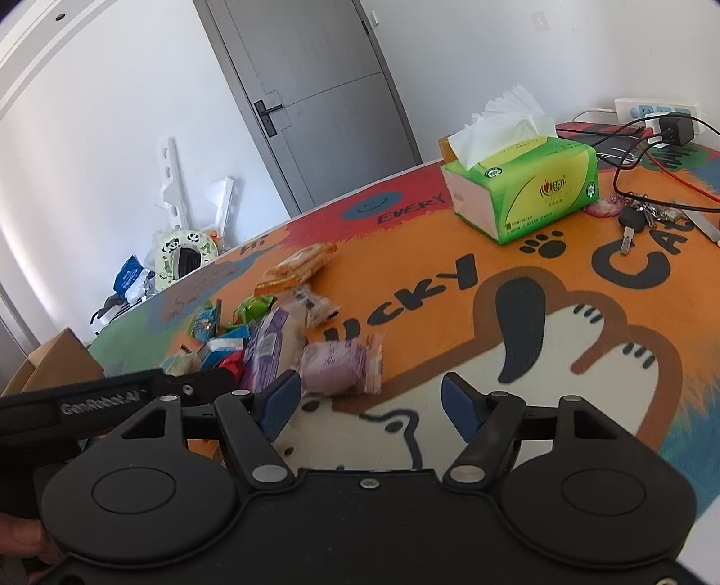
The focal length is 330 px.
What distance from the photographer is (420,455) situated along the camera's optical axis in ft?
0.495

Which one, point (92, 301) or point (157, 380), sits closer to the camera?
point (157, 380)

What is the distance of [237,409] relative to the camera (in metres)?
0.081

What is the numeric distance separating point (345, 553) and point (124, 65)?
2.333 meters

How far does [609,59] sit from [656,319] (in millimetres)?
626

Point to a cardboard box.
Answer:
(54,365)

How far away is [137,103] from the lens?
137.0 cm

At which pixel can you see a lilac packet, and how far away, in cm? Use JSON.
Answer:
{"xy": [338, 367], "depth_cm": 19.0}

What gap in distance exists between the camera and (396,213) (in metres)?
0.420

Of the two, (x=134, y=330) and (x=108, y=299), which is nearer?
(x=134, y=330)

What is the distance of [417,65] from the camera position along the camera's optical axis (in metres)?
1.268

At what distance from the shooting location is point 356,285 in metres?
0.308

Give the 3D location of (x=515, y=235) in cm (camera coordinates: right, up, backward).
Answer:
(12.3, 5.1, -26.5)

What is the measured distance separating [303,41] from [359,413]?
6.534 ft

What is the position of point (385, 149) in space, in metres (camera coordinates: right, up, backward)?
(0.091, 0.871, -1.869)

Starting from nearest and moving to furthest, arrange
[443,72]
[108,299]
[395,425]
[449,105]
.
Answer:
1. [395,425]
2. [443,72]
3. [449,105]
4. [108,299]

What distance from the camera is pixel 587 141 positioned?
1.398 ft

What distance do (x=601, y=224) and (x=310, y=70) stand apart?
1.852 m

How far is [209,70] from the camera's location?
1411mm
